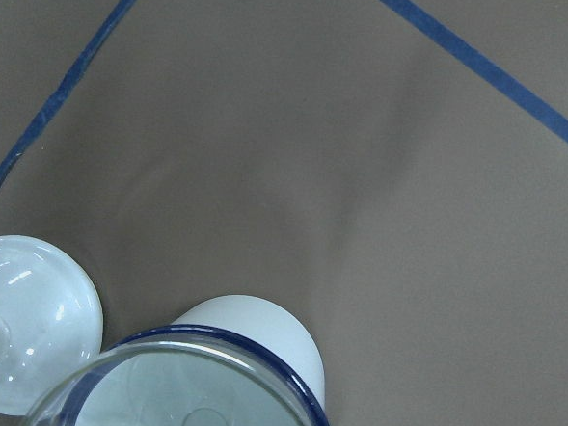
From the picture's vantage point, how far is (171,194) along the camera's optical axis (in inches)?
10.36

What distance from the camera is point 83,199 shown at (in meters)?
0.269

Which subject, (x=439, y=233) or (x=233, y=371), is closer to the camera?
(x=233, y=371)

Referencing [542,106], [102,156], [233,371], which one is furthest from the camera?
[102,156]

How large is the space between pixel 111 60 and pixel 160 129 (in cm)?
5.1

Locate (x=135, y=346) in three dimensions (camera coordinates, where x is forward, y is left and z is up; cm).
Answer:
(14.7, 4.9, -4.4)

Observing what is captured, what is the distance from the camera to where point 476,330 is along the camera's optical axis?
0.813 feet

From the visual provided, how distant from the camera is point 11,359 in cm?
24.8

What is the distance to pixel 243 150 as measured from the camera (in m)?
0.259

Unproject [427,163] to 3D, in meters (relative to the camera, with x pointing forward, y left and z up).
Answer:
(0.249, -0.079, 0.027)

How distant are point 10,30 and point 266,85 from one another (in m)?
0.162

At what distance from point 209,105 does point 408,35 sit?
118 millimetres

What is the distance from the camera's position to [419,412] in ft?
0.824

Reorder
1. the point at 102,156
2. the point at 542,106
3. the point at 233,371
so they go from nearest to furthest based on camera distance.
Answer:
the point at 233,371, the point at 542,106, the point at 102,156

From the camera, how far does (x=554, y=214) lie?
0.799 feet

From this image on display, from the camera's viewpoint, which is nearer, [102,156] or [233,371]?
[233,371]

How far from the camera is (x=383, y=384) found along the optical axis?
25.3 cm

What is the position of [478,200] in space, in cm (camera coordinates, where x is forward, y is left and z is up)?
(24.7, -10.7, 0.7)

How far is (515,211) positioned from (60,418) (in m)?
0.235

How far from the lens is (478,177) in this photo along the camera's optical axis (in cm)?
24.7

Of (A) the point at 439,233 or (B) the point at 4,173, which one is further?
(B) the point at 4,173

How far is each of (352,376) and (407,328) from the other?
4.2 centimetres

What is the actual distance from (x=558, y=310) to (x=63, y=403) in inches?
9.62
